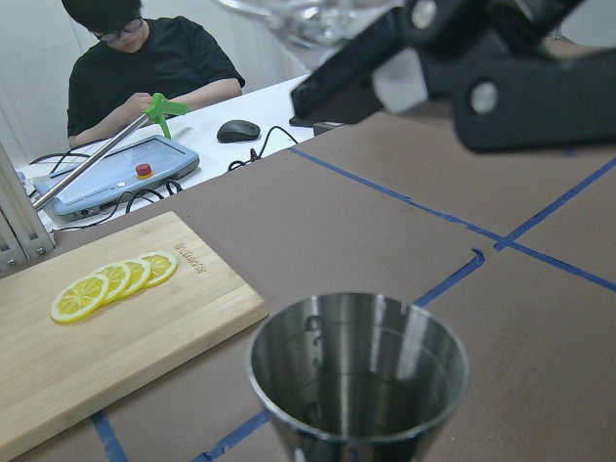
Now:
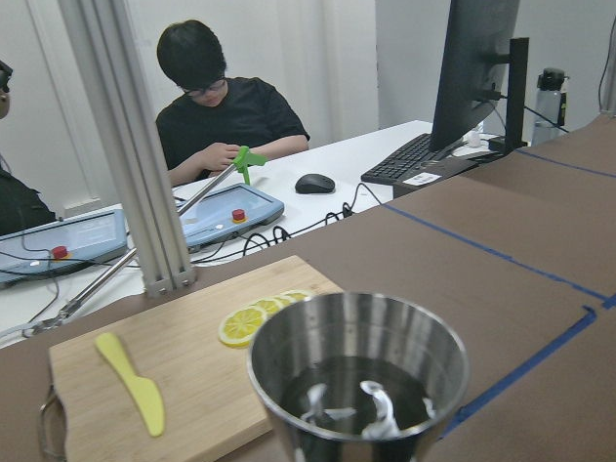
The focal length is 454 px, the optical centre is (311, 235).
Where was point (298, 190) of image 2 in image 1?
[220, 140]
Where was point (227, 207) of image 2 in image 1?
[135, 162]
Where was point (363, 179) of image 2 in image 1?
[291, 123]
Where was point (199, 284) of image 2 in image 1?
[57, 252]
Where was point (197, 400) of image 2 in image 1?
[1, 391]
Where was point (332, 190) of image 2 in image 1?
[256, 138]
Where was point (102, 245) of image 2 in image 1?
out of view
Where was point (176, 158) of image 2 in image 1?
[99, 113]
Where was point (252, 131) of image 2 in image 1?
[177, 77]
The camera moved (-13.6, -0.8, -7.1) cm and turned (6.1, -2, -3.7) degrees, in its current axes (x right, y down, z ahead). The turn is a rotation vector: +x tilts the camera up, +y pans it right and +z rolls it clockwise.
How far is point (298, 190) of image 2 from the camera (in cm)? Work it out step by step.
Same point in image 1: (220, 140)
Lens distortion: small
With the camera's turn undone = (220, 140) rotated by (-6.1, 2, 3.7) degrees = (242, 185)
Disparity in x = 242 − 298 = -56 px
Pixels from centre = 242 − 311 = -69 px
Depth = (focal length × move right − pixels from centre × move ahead) ÷ disparity = (454 × (-13.6) − (-69) × (-7.1)) ÷ (-56) = (-6174.4 − 489.9) ÷ (-56) = -6664.3 ÷ (-56) = 119.0 cm
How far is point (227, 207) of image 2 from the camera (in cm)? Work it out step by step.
Same point in image 1: (135, 162)
Lens distortion: small
With the camera's turn undone = (135, 162) rotated by (-6.1, 2, 3.7) degrees = (158, 201)
Disparity in x = 158 − 227 = -69 px
Pixels from centre = 158 − 311 = -153 px
Depth = (focal length × move right − pixels from centre × move ahead) ÷ disparity = (454 × (-13.6) − (-153) × (-7.1)) ÷ (-69) = (-6174.4 − 1086.3) ÷ (-69) = -7260.7 ÷ (-69) = 105.2 cm
